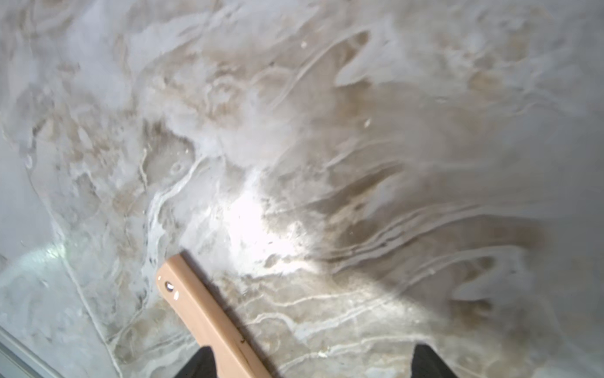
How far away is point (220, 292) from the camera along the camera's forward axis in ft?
0.502

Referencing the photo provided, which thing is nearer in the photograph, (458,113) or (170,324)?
(458,113)

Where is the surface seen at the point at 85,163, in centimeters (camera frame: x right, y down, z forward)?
(-12.3, -1.3, 17.3)

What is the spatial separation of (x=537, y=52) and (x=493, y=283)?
0.254ft

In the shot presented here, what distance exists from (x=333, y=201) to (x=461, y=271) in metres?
0.057

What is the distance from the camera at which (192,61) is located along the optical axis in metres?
0.140

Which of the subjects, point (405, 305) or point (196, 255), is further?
point (196, 255)

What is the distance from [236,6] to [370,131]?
76mm

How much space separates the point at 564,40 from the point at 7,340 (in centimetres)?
37.1

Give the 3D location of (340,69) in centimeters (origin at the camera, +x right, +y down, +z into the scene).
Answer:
(1.6, -4.4, 11.7)

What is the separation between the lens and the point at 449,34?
0.102m

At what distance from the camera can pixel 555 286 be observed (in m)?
0.101

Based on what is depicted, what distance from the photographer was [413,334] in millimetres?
122

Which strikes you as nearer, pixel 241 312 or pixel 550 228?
pixel 550 228

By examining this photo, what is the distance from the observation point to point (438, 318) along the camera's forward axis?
11.7cm

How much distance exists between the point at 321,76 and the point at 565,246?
0.107 m

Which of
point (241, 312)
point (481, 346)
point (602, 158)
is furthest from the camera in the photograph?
point (241, 312)

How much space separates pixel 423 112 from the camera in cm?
10.9

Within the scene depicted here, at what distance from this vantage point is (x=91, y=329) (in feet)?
0.637

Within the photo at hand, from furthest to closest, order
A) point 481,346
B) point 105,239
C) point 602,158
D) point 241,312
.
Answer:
point 105,239 → point 241,312 → point 481,346 → point 602,158

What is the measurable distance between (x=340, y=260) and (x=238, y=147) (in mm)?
67

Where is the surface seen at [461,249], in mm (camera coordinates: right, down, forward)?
(62, 22, 111)

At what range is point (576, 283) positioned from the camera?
99 mm
